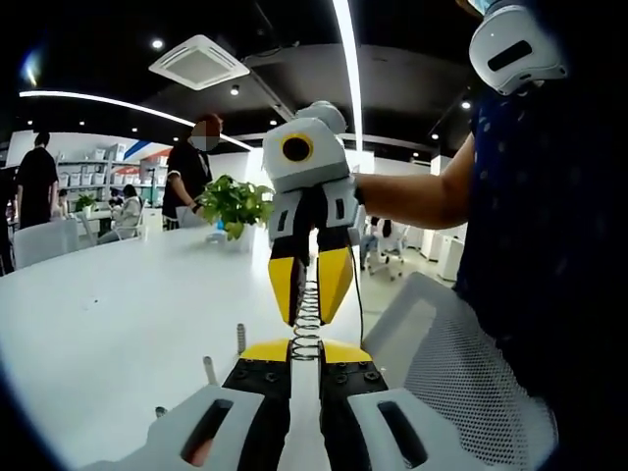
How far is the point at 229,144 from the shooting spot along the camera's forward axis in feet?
17.588

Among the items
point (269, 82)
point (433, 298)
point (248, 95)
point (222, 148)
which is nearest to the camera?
point (433, 298)

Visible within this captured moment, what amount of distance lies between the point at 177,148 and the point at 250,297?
135.8 cm

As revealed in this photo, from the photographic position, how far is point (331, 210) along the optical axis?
17.3 cm

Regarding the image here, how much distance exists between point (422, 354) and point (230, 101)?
4601 mm

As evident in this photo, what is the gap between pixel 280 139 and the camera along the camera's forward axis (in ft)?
0.550

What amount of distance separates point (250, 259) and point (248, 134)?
514.1cm

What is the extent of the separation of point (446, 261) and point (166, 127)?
23.005 feet

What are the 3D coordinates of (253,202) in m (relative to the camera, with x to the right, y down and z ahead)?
(-0.227, -0.166, 0.806)

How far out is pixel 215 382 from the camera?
213mm

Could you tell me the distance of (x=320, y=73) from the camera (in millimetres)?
2412

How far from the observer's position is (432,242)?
402.3 cm

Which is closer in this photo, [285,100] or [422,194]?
[422,194]

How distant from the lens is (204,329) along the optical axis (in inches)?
13.38

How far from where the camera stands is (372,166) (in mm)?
5156

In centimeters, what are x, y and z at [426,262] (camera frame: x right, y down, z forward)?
(264.5, 42.5, 418.5)

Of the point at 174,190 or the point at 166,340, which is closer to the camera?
the point at 166,340

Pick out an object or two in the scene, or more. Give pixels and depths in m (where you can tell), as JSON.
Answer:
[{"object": "spring", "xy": [307, 329]}, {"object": "potted plant", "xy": [234, 204], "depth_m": 0.797}]
